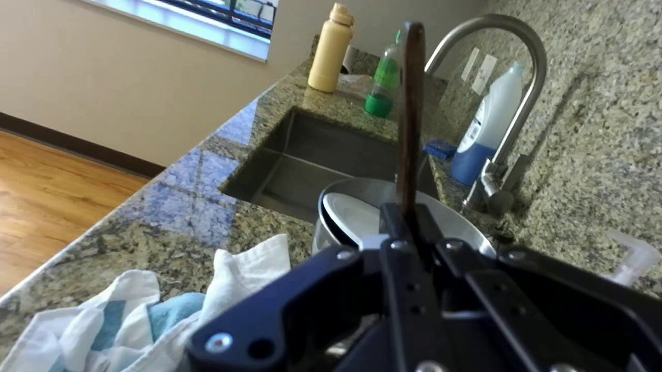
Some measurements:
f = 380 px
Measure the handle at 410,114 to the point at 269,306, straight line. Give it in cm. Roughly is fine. 8 centimetres
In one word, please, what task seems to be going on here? Dishwashing
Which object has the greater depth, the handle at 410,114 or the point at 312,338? The handle at 410,114
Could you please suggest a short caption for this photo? Robot gripper beside a kitchen sink
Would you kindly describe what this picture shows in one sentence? A black gripper is in front of a metal pot on a speckled granite counter, with a sink, a curved faucet, several bottles and a white and blue cloth nearby.
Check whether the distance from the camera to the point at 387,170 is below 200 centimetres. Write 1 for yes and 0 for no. 1
